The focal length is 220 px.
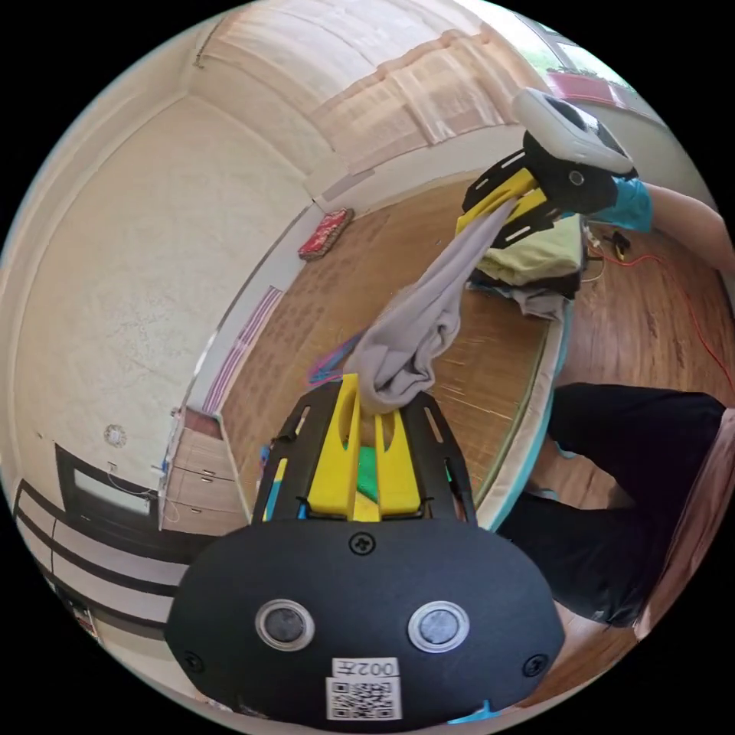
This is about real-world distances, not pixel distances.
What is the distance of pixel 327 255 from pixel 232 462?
5.669 ft

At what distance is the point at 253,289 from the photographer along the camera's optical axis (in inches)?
68.22

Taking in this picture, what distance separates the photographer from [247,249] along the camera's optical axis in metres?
1.594

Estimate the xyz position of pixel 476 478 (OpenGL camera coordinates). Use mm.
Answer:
(210, -208, -377)

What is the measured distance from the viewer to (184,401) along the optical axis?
150.3cm

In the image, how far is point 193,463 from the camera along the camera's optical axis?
4.268 ft

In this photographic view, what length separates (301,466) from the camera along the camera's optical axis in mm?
71

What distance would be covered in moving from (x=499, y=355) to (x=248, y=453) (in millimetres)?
1265

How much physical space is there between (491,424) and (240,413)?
5.014 ft

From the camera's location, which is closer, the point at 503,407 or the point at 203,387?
the point at 503,407

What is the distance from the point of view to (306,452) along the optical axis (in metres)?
0.076

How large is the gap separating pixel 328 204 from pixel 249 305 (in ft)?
4.300

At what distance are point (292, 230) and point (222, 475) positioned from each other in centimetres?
239.3

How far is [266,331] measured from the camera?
175.0cm

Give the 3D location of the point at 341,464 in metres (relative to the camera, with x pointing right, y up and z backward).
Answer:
(-0.011, -0.032, -0.073)

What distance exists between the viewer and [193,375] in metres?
1.532

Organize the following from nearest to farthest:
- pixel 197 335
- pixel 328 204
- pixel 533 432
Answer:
1. pixel 533 432
2. pixel 197 335
3. pixel 328 204

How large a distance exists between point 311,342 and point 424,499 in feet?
3.584

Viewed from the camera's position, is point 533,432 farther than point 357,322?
No

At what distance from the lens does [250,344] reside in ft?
5.923

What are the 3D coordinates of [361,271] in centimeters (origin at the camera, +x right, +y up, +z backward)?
(-5.5, 56.4, -110.8)

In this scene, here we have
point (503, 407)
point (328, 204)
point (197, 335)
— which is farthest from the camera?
point (328, 204)
